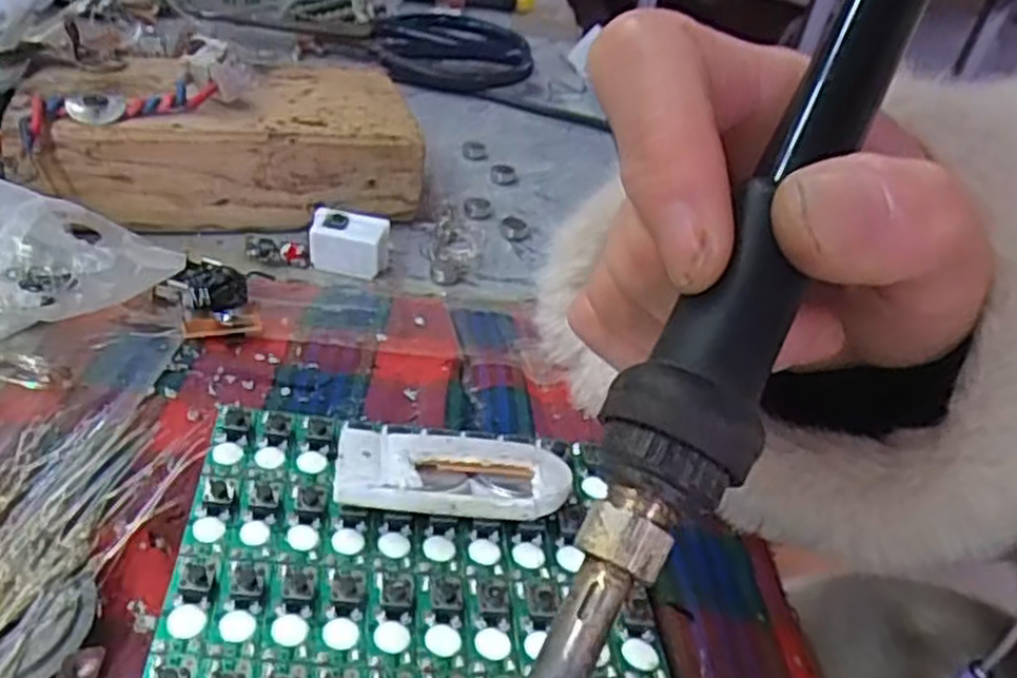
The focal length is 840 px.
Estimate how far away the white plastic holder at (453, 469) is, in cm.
18.2
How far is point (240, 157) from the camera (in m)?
0.295
